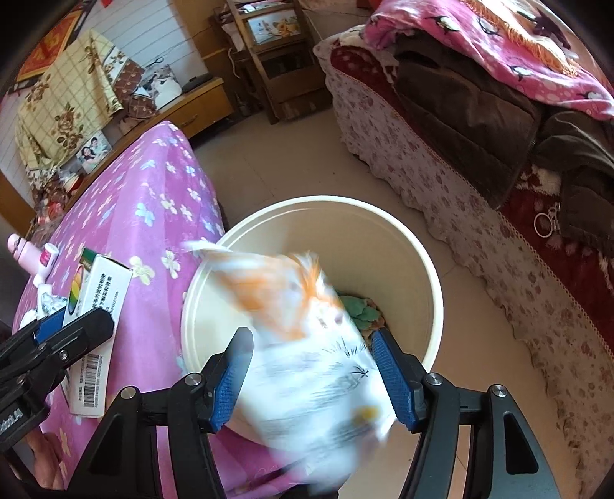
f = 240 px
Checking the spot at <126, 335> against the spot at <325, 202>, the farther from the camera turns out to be the spot at <325, 202>.
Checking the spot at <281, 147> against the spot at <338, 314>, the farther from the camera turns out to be the spot at <281, 147>.
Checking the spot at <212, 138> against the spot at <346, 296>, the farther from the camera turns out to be the spot at <212, 138>.
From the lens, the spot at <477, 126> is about 0.220 m away.
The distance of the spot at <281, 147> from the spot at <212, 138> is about 0.695 m.
